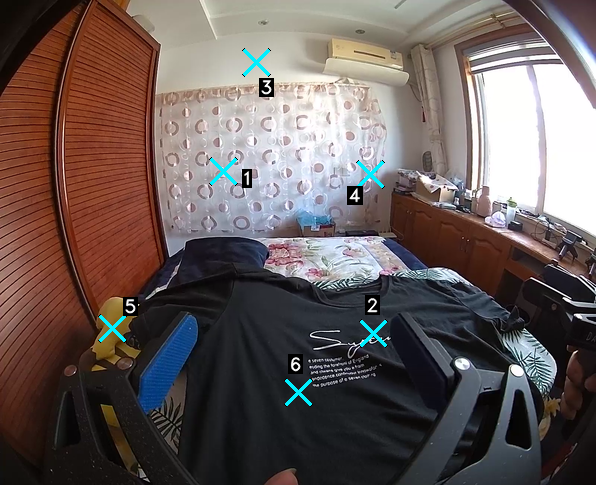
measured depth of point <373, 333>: 34 centimetres
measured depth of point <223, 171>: 193 centimetres
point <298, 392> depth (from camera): 25 centimetres
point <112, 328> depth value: 41 centimetres
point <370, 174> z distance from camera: 209 centimetres
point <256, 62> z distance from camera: 160 centimetres
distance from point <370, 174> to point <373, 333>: 205 centimetres
